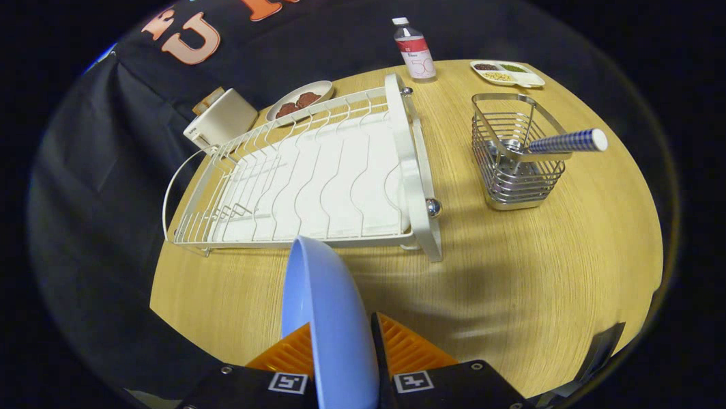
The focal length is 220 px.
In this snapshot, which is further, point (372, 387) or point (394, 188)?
point (394, 188)

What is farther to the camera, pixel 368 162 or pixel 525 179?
pixel 368 162

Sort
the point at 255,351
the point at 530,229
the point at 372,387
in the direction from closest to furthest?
the point at 372,387 → the point at 530,229 → the point at 255,351

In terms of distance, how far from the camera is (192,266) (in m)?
0.339

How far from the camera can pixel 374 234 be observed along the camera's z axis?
0.240m

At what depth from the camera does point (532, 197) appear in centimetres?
17.6

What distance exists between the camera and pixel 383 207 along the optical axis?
253mm

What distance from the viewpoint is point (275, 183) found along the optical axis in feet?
1.138

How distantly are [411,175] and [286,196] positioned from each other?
0.755 ft

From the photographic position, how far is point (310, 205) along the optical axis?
0.293 meters

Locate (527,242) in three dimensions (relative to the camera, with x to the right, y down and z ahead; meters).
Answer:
(0.166, 0.038, 0.177)

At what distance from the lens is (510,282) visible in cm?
16.5

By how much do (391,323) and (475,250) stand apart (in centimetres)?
12.7

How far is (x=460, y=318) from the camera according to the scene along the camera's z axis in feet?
0.544

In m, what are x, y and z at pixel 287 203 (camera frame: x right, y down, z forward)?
(-0.109, -0.004, 0.312)

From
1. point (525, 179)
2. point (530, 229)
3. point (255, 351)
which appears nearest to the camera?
point (525, 179)

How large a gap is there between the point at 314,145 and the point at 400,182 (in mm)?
179

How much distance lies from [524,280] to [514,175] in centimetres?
11.2

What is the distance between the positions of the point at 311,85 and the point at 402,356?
2.135ft

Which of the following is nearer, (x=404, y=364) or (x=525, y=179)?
(x=404, y=364)

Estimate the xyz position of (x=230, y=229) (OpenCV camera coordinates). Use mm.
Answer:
(-226, 44, 334)

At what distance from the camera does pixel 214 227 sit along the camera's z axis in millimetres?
357

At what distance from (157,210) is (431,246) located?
1.050m
